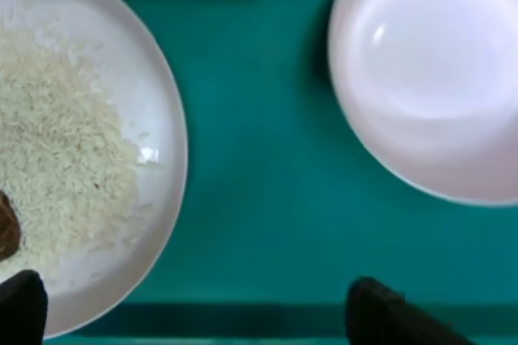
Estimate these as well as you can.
The sideways and vertical offset from the gripper's axis to the bowl at <478, 48> is 12.9 cm right and 2.8 cm up.
Measured along the approach axis, the fingertips are short of the bowl at <478, 48> by 12.2 cm.
